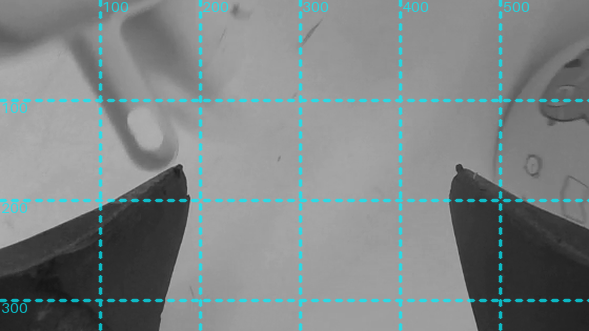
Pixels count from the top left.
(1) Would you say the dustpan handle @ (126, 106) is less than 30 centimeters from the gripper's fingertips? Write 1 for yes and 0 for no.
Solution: 1
